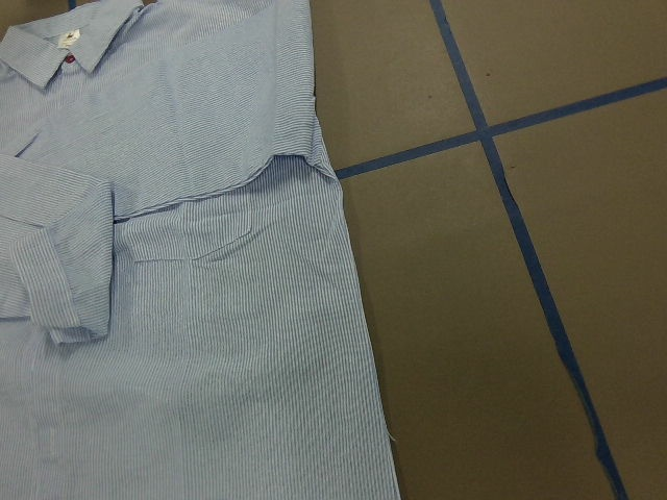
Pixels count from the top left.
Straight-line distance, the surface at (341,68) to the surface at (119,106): 237 mm.
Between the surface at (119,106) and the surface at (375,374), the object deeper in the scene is the surface at (119,106).
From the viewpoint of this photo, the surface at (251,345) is 383 mm away.
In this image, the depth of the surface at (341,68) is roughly 465 mm.
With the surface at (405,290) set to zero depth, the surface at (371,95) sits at 70 mm.
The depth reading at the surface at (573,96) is 406 mm.
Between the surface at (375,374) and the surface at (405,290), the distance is 69 mm.
